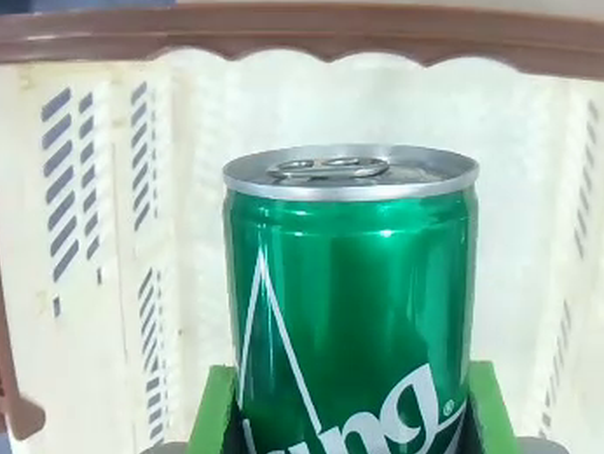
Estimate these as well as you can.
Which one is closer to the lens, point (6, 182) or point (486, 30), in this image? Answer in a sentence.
That would be point (486, 30).
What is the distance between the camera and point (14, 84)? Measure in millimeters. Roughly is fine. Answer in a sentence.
The camera is 204 millimetres from point (14, 84).
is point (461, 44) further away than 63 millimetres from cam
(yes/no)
Yes.
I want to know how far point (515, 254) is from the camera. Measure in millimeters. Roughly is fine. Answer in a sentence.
It's 369 millimetres away.
